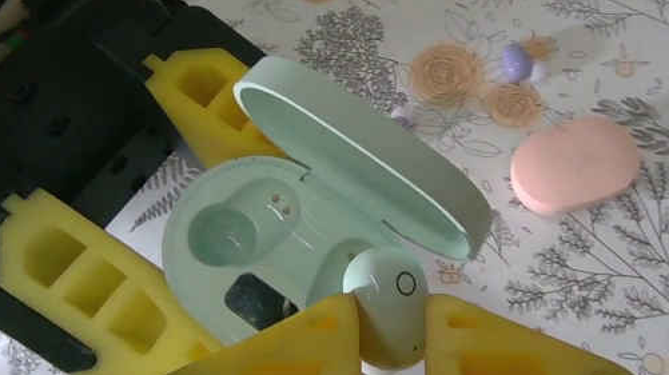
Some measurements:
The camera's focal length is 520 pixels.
depth order the mint earbud near 387,304 vs the tiny lilac earbud near 516,60 - farther - the tiny lilac earbud
the pink case near 574,166 breadth - 0.041 m
length estimate for the pink case near 574,166 - 0.061 m
depth reading for the pink case near 574,166 - 0.240 m
